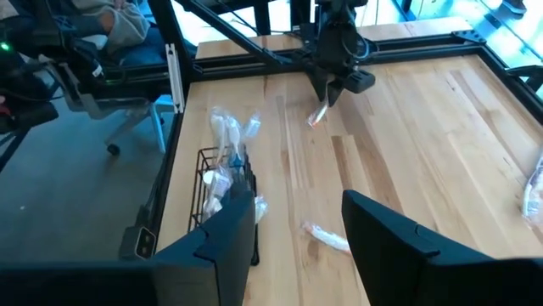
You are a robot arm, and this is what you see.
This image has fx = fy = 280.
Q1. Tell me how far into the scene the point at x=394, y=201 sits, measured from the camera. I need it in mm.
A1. 454mm

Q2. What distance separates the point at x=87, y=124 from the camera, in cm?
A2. 182.8cm

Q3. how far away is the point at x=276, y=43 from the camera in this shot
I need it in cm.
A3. 76.0cm

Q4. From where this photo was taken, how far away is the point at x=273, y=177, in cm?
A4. 50.2cm

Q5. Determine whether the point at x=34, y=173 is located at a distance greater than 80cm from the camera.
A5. Yes

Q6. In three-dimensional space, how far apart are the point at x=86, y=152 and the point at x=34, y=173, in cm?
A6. 30.1cm

